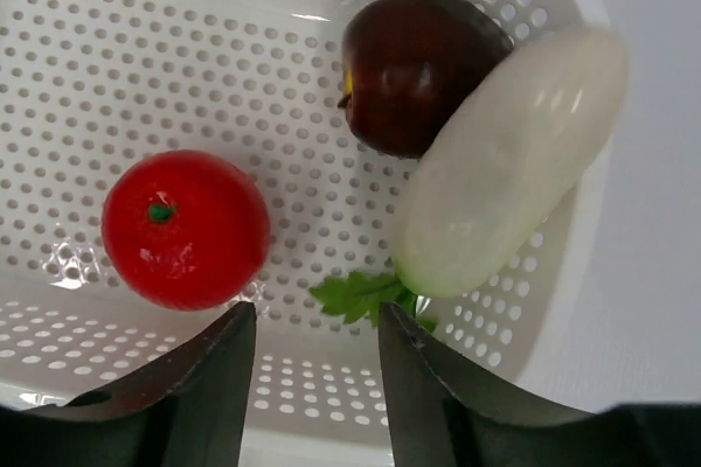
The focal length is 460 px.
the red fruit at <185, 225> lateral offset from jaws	Left by 6 cm.
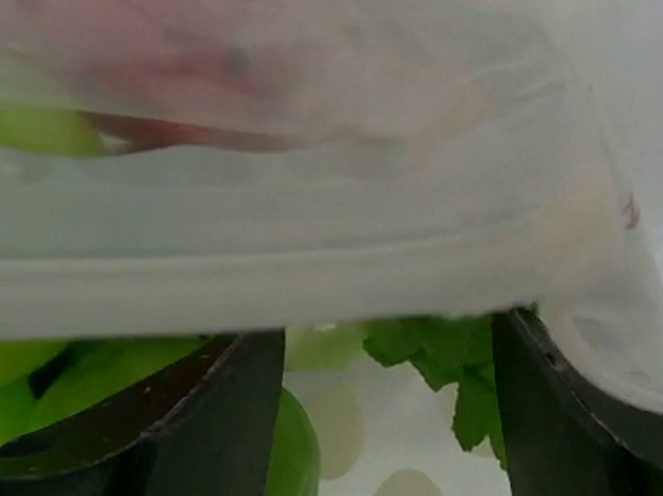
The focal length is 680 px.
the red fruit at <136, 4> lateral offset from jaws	Left by 7 cm.
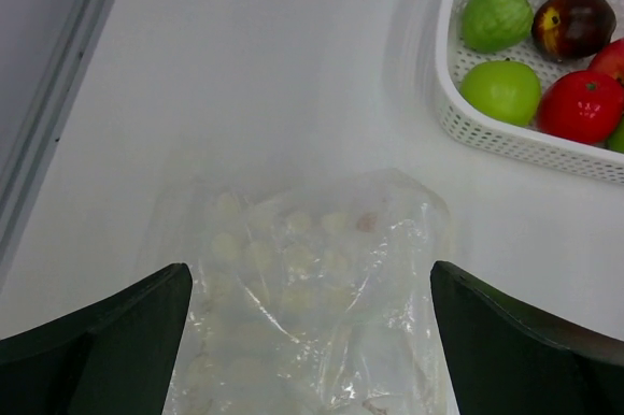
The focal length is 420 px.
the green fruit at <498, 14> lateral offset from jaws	Right by 21 cm.
